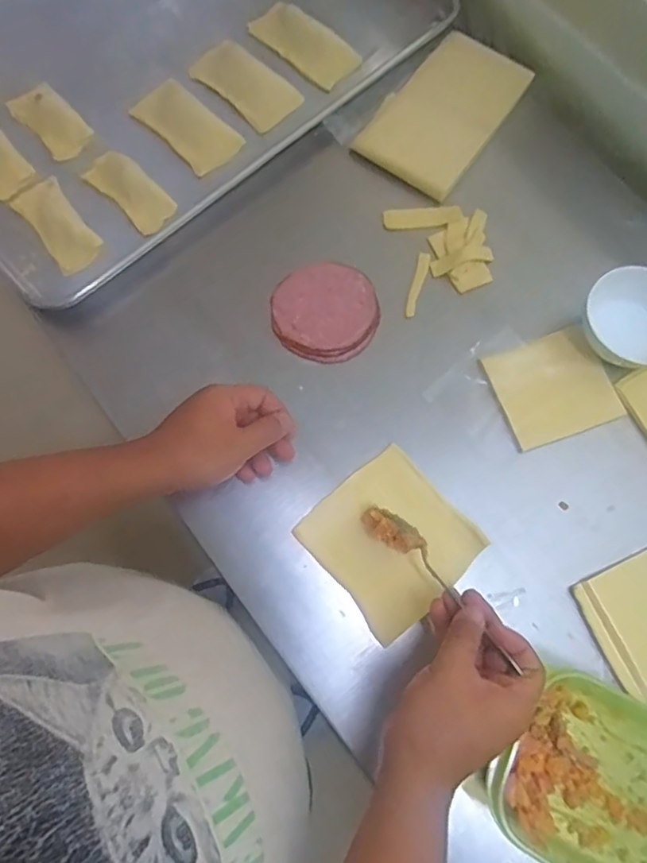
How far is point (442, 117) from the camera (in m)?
0.618
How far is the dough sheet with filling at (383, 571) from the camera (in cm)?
48.8
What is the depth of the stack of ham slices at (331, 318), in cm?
55.9
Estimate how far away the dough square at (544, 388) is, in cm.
54.4
